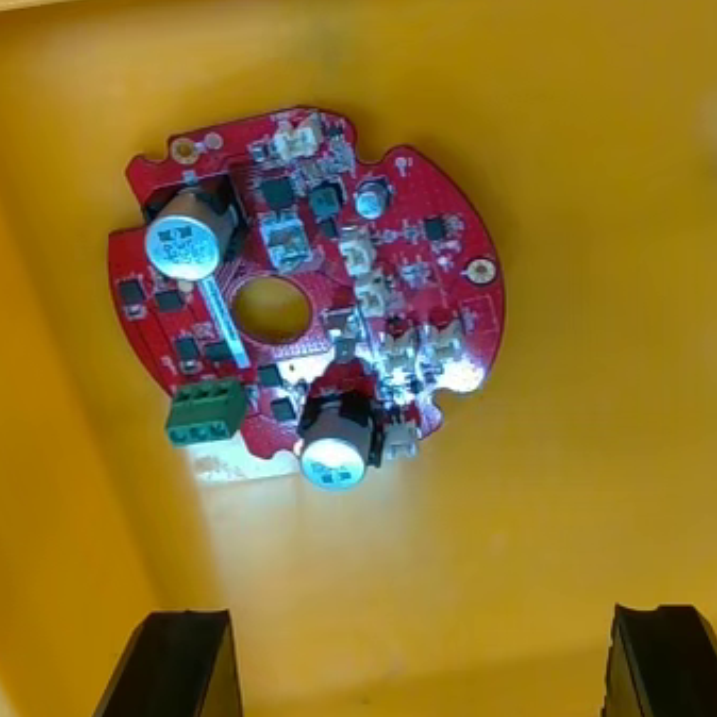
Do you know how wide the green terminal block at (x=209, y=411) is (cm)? ~1.8 cm
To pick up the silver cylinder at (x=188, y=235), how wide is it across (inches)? ~0.6 in
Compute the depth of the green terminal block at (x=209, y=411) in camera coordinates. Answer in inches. ~7.7 in
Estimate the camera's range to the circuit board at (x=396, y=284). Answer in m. ~0.189 m
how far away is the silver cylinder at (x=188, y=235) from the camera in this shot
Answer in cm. ~16.8 cm
